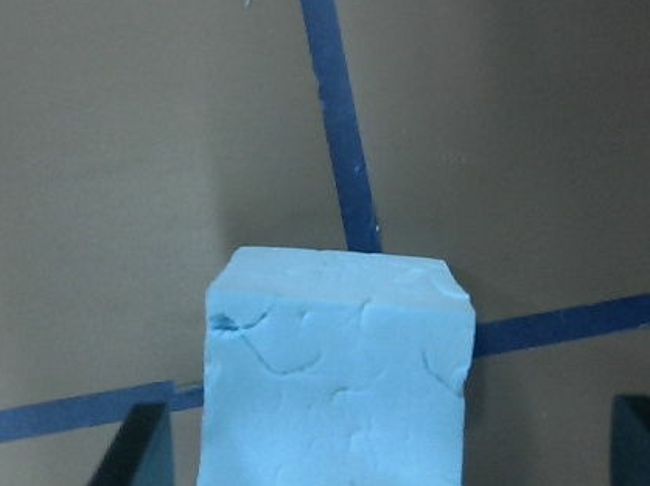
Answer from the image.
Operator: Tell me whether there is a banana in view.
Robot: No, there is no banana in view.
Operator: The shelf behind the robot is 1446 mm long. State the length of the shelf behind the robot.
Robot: 1446 mm
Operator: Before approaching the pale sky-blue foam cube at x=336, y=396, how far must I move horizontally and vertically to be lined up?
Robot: 1.1 cm to the left and 0.6 cm up
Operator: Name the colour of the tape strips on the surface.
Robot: Dark blue
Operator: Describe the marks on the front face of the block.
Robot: Dents, scratches and small cracks
